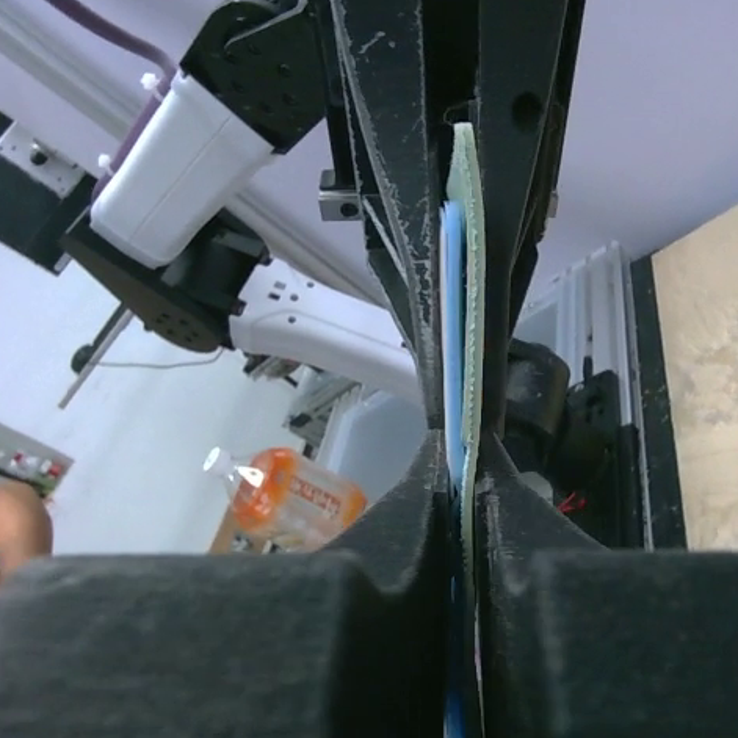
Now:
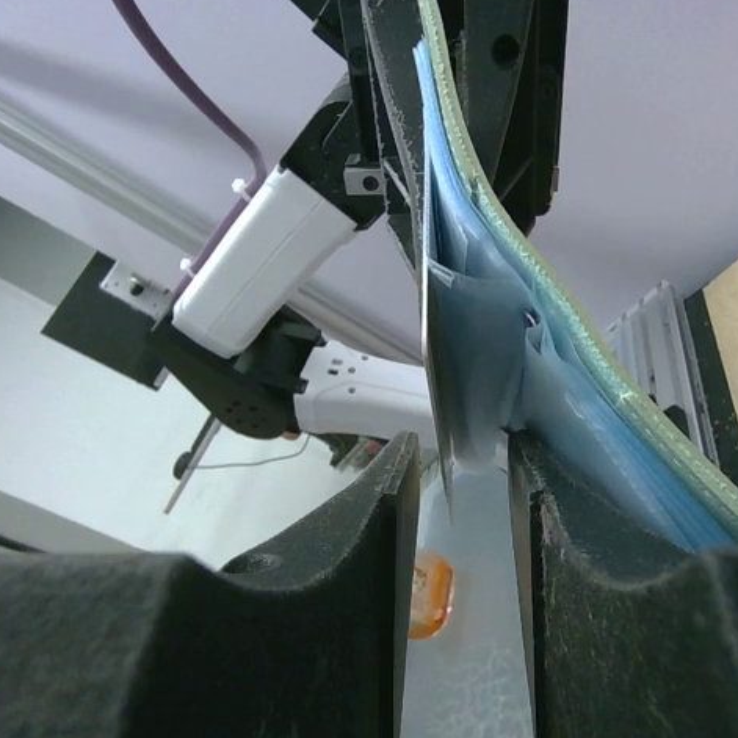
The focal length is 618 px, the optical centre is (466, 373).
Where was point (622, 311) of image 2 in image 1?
[568, 264]
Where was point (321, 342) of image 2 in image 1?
[266, 260]
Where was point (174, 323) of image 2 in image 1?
[92, 226]
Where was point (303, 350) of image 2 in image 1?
[244, 267]
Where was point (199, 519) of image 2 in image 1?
[98, 416]
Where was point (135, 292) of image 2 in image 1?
[36, 160]
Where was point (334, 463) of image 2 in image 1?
[247, 370]
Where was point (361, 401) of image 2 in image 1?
[300, 332]
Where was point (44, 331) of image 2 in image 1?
out of view
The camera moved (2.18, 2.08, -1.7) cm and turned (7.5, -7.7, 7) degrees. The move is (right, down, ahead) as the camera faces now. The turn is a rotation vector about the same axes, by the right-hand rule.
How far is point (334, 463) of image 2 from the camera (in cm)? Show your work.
Same point in image 1: (247, 370)
Lens distortion: small
Corrected for the turn = (247, 370) rotated by (-7.5, 7.7, -7) degrees = (341, 471)
Shift in y = 471 - 463 = 8 px, too small to triangulate
Estimated depth ≈ 188.4 cm
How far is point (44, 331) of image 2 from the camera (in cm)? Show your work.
Same point in image 1: out of view, so can't triangulate
Estimated depth ≈ 112.1 cm
